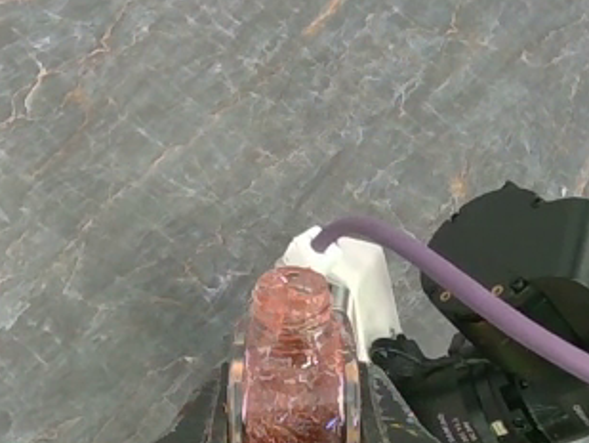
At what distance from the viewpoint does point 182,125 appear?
0.533 meters

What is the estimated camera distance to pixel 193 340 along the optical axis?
1.539 ft

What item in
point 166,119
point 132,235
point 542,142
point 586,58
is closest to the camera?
point 132,235

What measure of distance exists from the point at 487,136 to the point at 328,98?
5.27 inches

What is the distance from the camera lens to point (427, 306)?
0.523m

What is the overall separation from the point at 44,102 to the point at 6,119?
2.8 centimetres

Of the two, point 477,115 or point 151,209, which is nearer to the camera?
point 151,209

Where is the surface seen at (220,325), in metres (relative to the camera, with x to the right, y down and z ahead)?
(-0.048, 0.067, 0.478)

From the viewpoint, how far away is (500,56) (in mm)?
647

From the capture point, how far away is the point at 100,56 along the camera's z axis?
0.539 meters

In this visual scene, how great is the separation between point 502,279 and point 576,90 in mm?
453

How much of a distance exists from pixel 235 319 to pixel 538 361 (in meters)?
0.246

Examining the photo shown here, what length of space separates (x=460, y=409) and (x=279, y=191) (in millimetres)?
248

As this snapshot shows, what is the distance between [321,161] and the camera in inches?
21.72

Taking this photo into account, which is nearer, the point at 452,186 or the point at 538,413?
the point at 538,413

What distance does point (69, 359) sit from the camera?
1.456 ft

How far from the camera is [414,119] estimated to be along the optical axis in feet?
1.940

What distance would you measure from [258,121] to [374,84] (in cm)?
10.5

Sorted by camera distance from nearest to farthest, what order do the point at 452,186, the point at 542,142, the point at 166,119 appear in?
the point at 166,119
the point at 452,186
the point at 542,142

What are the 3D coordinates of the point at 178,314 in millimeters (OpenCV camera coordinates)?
(-74, 59, 474)

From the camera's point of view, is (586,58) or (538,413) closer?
(538,413)

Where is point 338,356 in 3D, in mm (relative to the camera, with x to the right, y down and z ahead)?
(7, 21, 117)

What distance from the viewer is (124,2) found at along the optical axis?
0.564 meters
